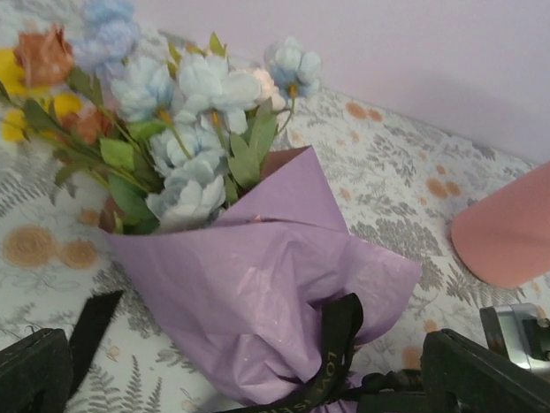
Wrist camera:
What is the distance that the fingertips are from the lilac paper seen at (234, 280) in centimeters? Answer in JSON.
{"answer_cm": 15.9}
